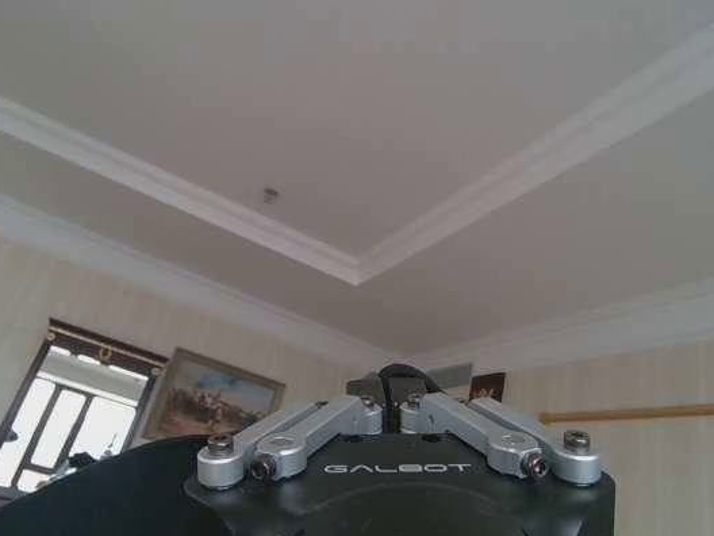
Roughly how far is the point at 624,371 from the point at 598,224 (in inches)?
32.92

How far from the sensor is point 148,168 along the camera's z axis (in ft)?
9.00

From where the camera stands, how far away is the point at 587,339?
276.7 centimetres

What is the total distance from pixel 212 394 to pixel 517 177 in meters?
2.51

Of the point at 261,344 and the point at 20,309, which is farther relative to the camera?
the point at 261,344

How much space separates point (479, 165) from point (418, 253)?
646 millimetres

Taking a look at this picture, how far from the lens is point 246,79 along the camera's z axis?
6.574 feet

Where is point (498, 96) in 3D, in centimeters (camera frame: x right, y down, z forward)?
(47.8, -58.0, 180.1)

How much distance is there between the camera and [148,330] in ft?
11.52

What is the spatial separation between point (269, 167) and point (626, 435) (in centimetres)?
201.8

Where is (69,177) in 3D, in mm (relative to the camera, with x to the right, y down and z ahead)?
(-1528, -479, 2801)

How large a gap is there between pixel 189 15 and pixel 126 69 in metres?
0.48

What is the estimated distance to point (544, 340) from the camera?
9.981ft

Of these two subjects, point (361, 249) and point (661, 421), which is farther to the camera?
point (361, 249)

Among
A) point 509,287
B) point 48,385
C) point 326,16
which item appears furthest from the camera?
point 48,385

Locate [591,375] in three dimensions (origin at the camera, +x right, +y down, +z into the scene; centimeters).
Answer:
(117.1, 53.6, 266.1)

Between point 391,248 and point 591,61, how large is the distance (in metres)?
1.46

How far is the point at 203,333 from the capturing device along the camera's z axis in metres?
3.67

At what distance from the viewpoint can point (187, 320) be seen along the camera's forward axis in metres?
3.64

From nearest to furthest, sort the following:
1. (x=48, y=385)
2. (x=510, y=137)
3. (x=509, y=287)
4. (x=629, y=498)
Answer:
(x=510, y=137)
(x=629, y=498)
(x=509, y=287)
(x=48, y=385)

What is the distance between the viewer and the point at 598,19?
57.68 inches

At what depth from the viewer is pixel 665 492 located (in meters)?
2.10

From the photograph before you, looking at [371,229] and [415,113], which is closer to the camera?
[415,113]
